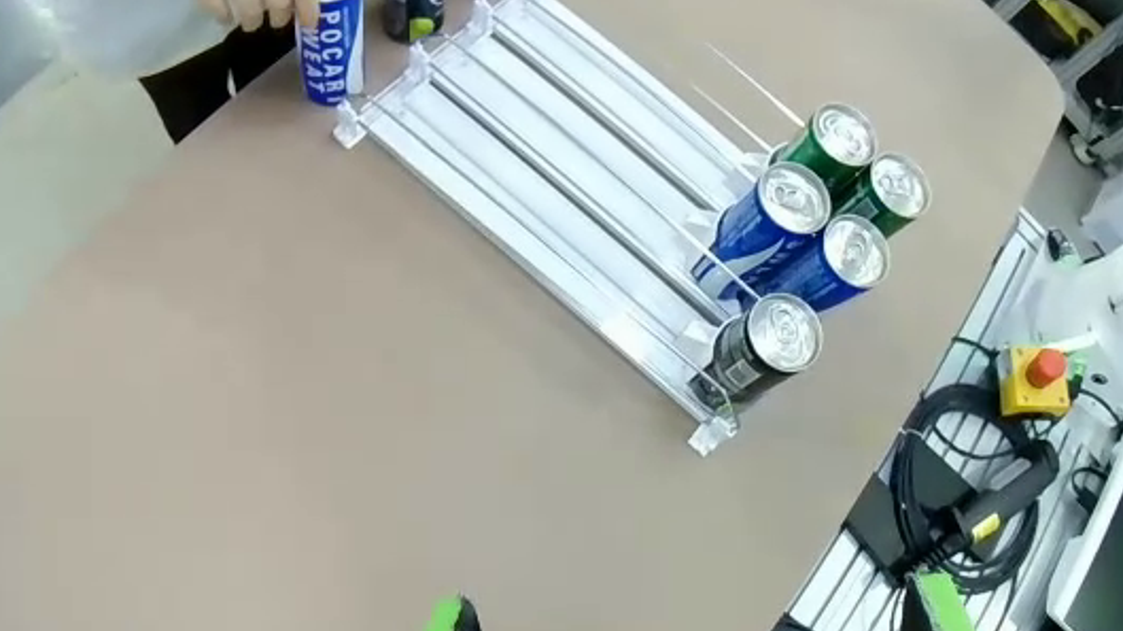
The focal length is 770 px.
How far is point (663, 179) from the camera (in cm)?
61.3
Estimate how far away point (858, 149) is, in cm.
50.4
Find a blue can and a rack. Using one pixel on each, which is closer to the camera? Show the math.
Blue can: at (778, 217), depth: about 47.4 cm
Rack: at (523, 117), depth: about 58.9 cm
Compare the depths: 47.4 < 58.9
Answer: blue can
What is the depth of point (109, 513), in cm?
44.5
